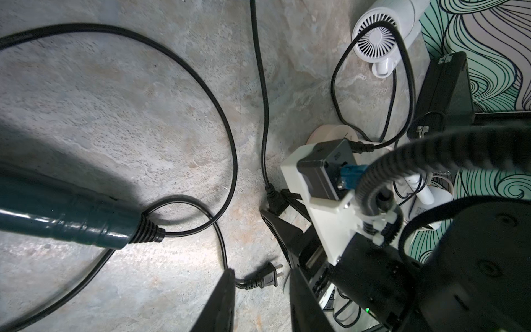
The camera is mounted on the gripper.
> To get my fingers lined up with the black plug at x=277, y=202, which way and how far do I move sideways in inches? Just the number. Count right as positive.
0.8
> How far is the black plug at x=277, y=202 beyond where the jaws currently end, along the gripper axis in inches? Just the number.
5.4
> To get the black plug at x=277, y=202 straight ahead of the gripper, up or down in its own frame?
down
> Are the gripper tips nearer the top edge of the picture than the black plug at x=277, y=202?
no
